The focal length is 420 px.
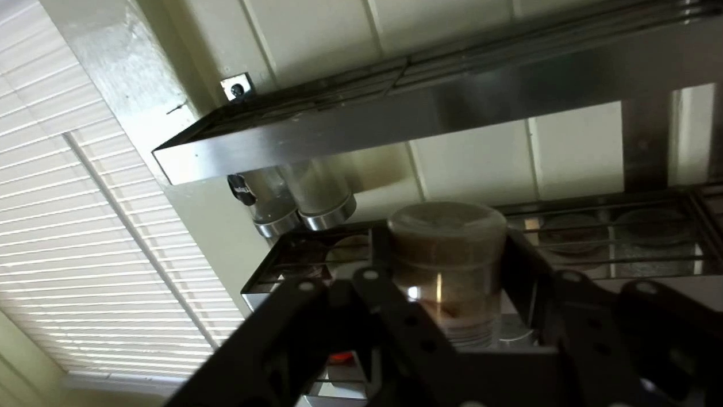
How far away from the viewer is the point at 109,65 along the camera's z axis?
31.9 cm

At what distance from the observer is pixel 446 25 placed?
0.839 feet

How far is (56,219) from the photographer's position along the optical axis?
2.061 ft

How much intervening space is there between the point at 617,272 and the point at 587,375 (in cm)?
20.6

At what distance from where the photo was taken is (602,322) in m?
0.095

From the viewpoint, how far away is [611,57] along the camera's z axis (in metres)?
0.176

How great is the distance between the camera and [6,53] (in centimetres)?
48.7

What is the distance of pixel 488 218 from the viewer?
0.519 ft

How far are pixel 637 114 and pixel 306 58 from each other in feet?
0.696

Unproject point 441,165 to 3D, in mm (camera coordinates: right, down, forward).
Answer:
(58, -27, 306)

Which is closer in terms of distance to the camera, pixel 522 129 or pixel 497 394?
pixel 497 394

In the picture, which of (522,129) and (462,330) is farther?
(522,129)

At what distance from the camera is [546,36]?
0.231 meters

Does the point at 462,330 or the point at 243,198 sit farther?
the point at 243,198

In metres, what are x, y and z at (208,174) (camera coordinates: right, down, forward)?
(-0.096, -0.018, 0.266)

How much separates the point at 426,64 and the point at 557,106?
96 mm

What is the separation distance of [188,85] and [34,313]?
0.772 m

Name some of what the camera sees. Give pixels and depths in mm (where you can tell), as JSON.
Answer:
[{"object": "metal shelf", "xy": [351, 135], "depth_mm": 228}, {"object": "clear jar", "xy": [453, 280]}]
